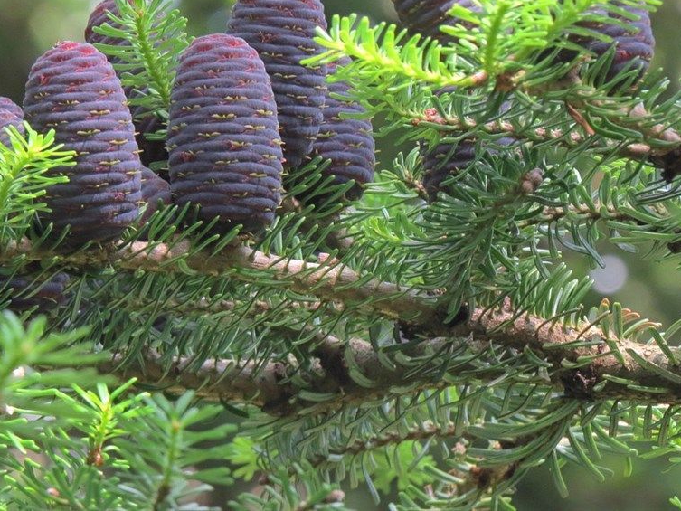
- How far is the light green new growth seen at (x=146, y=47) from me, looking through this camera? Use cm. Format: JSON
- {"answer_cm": 57.0}
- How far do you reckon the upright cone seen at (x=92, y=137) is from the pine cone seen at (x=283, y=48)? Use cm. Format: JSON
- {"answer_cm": 9.3}
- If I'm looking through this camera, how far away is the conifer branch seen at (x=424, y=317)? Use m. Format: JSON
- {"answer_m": 0.552}
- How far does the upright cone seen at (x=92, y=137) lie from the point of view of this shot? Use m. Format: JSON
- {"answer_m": 0.502}
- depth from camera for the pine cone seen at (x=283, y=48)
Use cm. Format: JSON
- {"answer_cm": 56.1}
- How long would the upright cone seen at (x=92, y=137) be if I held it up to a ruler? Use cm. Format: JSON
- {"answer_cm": 6.7}
